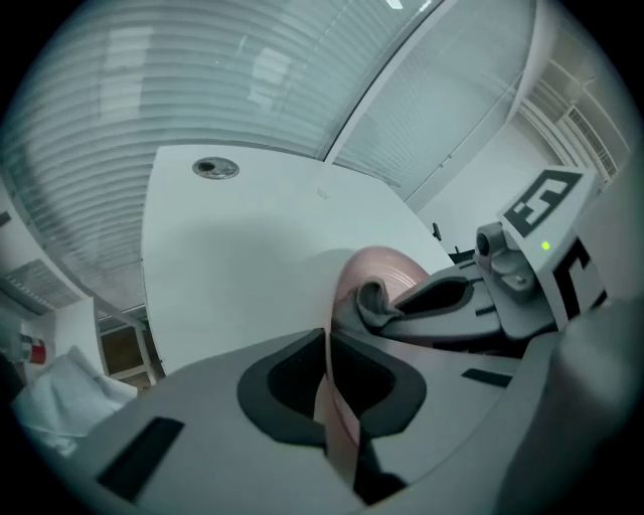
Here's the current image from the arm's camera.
Looking at this photo, what's the depth of the cloth at [372, 301] (meters)? Number only.
0.129
Please give distance of point [239, 335] from the cloth at [372, 301]. Give it in meters. Number only.
0.110
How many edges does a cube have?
A cube has twelve edges.
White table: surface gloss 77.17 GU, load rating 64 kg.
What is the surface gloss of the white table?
77.17 GU
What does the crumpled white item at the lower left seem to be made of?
It seems to be made of soft fabric.
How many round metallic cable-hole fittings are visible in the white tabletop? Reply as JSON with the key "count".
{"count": 1}
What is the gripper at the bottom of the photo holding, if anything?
It is holding the edge of a pink, round, plate-like object.
